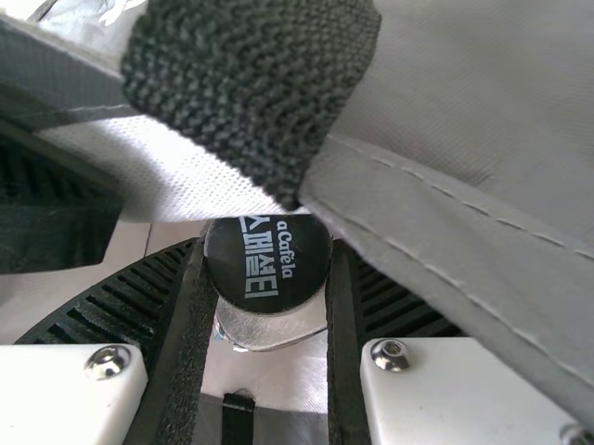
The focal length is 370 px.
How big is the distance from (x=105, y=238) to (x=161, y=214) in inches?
0.60

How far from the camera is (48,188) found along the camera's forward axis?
0.257 feet

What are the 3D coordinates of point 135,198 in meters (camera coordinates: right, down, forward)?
(-0.042, -0.006, 0.095)

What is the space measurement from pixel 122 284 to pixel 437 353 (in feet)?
0.247

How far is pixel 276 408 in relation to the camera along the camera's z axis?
26.1cm

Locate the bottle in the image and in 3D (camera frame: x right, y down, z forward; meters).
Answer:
(267, 283), at (-0.009, 0.018, 0.105)

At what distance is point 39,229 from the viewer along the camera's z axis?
3.09 inches

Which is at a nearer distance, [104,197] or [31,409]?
[31,409]

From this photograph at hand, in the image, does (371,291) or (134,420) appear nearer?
(134,420)

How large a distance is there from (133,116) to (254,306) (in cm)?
6.0

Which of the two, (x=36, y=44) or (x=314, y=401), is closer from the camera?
(x=36, y=44)

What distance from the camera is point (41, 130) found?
86 mm

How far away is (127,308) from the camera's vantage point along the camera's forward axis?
0.278 feet

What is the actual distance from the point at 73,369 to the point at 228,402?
0.241m

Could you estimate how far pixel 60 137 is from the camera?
0.087 meters

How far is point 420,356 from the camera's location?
6.5 cm

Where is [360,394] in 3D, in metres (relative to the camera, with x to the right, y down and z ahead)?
(0.011, 0.030, 0.063)

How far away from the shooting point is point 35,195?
0.076 m
